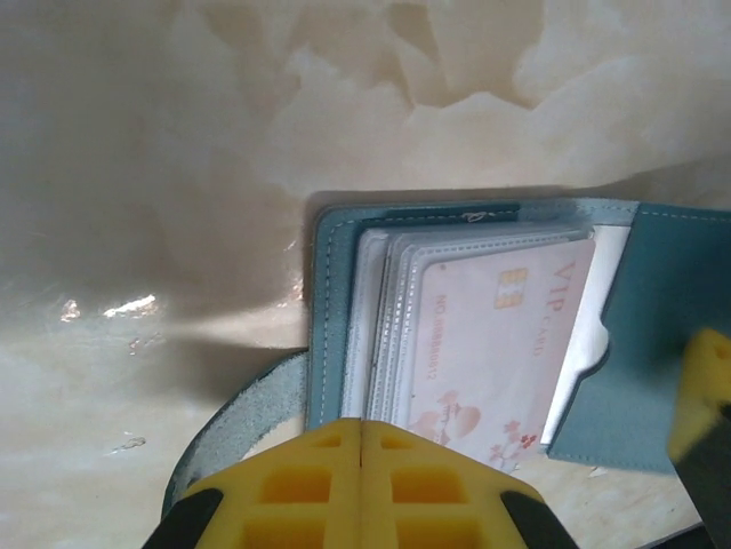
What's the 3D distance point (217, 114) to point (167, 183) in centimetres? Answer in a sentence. That's roughly 1.7 centimeters.
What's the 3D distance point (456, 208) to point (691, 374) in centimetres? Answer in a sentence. That's roughly 9.2 centimeters.
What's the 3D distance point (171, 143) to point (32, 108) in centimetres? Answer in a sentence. That's roughly 2.3 centimeters.
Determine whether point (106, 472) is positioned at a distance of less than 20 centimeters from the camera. Yes.
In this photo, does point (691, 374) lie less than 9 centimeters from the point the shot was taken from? No.
